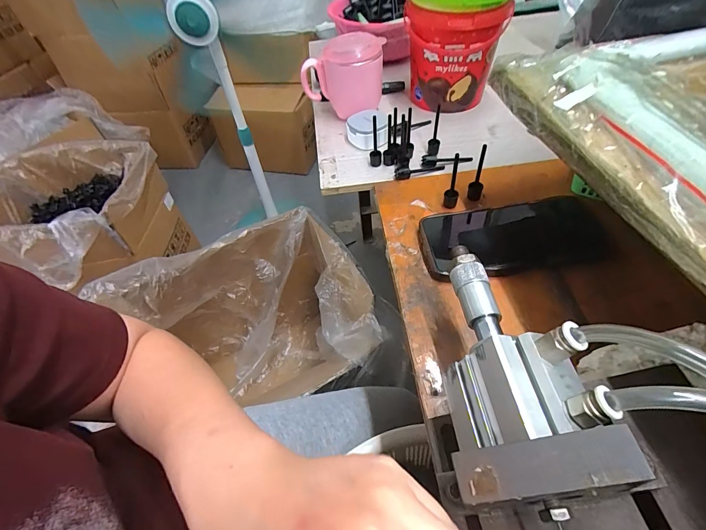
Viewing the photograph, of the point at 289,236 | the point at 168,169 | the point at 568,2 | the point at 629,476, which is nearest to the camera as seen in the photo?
the point at 629,476

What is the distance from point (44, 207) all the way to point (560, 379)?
4.704ft

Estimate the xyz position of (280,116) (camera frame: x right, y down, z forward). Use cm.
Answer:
(-28.5, -58.6, 139.8)

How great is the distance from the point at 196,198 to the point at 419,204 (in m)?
1.51

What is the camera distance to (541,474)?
0.14 meters

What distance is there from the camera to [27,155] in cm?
109.8

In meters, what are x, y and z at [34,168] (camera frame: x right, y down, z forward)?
(-1.005, -0.304, 1.116)

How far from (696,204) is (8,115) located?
187.0 centimetres

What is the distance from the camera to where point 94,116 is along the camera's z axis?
1.28 meters

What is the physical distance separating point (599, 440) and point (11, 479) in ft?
0.82

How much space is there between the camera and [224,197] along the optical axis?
1.60 metres

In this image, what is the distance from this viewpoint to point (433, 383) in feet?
0.88

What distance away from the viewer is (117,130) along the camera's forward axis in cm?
131.8

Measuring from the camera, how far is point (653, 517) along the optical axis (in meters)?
0.19

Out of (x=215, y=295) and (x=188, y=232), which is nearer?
(x=215, y=295)

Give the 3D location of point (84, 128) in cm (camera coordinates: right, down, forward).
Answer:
(-98.6, -49.9, 129.8)

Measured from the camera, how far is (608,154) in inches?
8.25

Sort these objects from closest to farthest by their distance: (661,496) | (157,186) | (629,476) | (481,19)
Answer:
(629,476)
(661,496)
(481,19)
(157,186)

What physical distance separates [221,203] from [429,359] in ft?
4.95

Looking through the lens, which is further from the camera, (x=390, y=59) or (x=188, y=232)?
(x=188, y=232)

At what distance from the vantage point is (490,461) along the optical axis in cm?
15.0

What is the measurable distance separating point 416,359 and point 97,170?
1.26m

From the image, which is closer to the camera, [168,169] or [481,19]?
[481,19]
